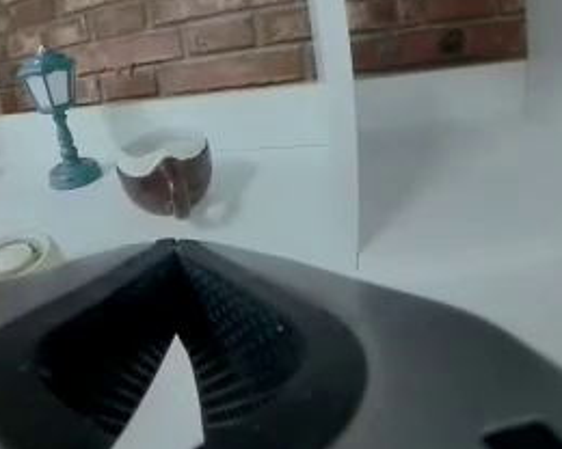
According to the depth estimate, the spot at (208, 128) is 0.442 metres from the camera.
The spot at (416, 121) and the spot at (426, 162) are 0.101 metres apart.
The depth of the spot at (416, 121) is 0.416 metres.
